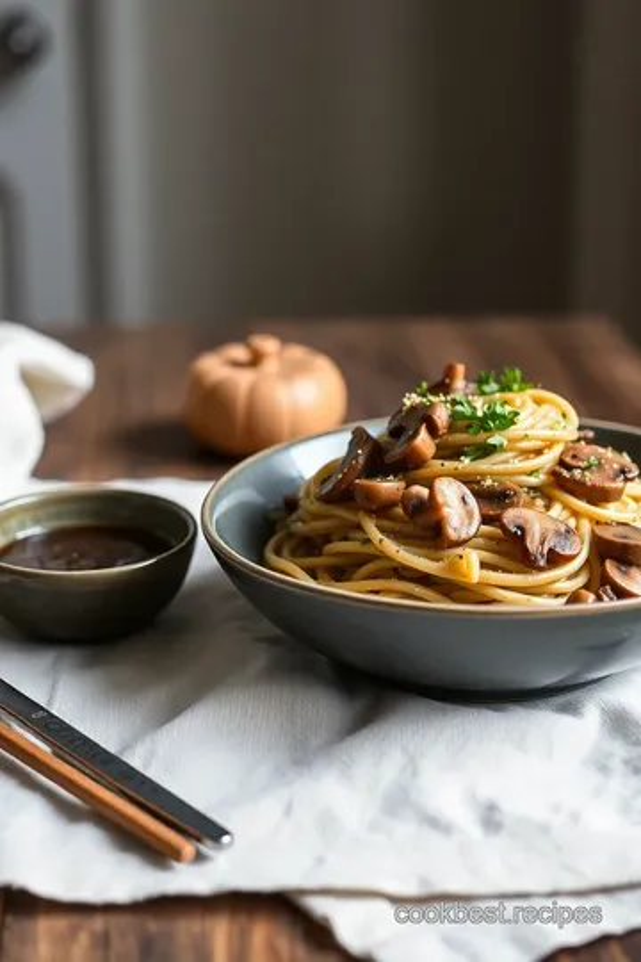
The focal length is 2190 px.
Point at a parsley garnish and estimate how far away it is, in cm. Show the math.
Location: (483, 415)
Endpoints: (451, 408), (517, 419)
Apparent size = √((517 - 451)² + (419 - 408)²) = 67 px
Real size ≈ 2.9 cm
Depth = focal length · real size / apparent size = 2190 · 2.9 / 67 = 94.8 cm
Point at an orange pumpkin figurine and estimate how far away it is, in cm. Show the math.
Location: (262, 394)
Endpoints: (186, 403), (344, 385)
Apparent size = √((344 - 186)² + (403 - 385)²) = 159 px
Real size ≈ 8.9 cm
Depth = focal length · real size / apparent size = 2190 · 8.9 / 159 = 122.6 cm
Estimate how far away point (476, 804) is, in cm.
84.6
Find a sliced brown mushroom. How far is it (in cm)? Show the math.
Location: (540, 537)
Endpoints: (501, 515), (576, 556)
Apparent size = √((576 - 501)² + (556 - 515)²) = 85 px
Real size ≈ 3.5 cm
Depth = focal length · real size / apparent size = 2190 · 3.5 / 85 = 90.2 cm
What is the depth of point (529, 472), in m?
0.94
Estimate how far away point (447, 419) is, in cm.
95.0
